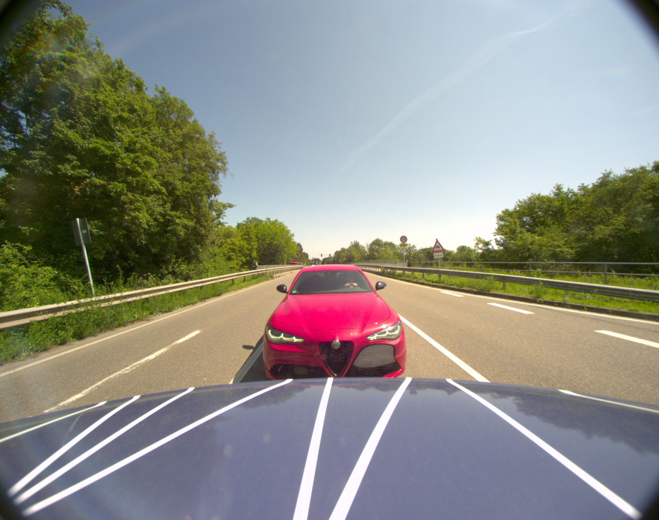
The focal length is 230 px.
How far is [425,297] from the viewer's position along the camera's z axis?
380 inches

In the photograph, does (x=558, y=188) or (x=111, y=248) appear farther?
(x=558, y=188)

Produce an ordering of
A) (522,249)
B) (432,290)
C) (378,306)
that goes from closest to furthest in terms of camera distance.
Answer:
(378,306) → (432,290) → (522,249)

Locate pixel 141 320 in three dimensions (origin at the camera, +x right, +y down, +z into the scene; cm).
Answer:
(-543, 166, 664)

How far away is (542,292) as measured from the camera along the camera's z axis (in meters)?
7.87

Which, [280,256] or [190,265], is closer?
[190,265]

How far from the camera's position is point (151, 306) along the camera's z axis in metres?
7.26

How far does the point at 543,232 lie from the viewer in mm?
23944

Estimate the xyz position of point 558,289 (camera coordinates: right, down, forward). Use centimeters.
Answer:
(769, 90, 782)

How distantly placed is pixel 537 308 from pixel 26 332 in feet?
40.7

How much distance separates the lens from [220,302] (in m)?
9.91

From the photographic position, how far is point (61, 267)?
8.13 metres

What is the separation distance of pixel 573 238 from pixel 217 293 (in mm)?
28130

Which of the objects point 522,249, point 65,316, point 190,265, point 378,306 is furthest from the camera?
point 522,249

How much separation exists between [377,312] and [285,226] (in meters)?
71.8

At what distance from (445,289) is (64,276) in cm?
1553

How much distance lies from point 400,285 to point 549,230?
19.9m

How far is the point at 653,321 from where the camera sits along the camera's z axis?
17.2ft

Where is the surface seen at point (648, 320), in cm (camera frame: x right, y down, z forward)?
(729, 132, 532)

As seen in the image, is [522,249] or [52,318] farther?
[522,249]

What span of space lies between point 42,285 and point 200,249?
30.9ft

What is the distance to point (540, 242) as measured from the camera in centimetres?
2022

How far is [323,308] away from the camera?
11.3 ft
